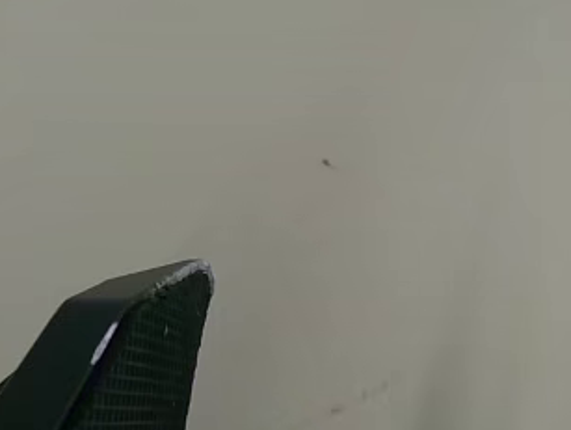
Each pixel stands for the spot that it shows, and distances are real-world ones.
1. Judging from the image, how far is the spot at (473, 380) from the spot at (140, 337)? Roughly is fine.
5 in.
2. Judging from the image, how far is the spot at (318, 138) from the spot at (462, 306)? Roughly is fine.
3 in.
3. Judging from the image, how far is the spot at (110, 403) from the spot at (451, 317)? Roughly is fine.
6 in.
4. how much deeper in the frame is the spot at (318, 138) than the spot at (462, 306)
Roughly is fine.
2 in.
